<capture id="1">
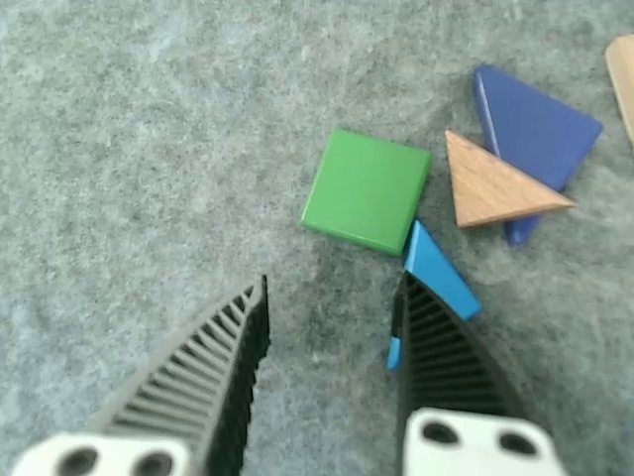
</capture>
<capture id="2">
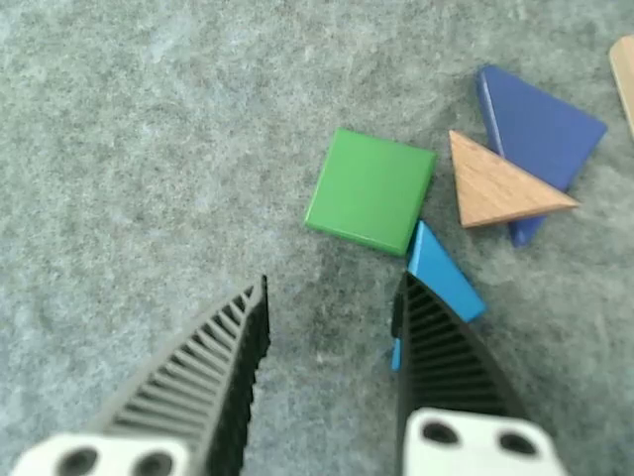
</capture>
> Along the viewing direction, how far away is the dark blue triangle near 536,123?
Approx. 13.6 cm
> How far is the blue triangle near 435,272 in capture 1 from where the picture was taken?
Approx. 12.7 cm
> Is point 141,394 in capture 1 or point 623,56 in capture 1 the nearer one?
Point 141,394 in capture 1
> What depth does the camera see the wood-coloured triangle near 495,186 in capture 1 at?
Approx. 12.6 cm
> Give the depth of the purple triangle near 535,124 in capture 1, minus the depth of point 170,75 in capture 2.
-2.2 cm
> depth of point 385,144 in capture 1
Approx. 13.8 cm
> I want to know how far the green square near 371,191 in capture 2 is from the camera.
Approx. 13.6 cm
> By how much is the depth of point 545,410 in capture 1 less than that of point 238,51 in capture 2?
2.9 cm
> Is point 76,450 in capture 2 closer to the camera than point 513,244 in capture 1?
Yep
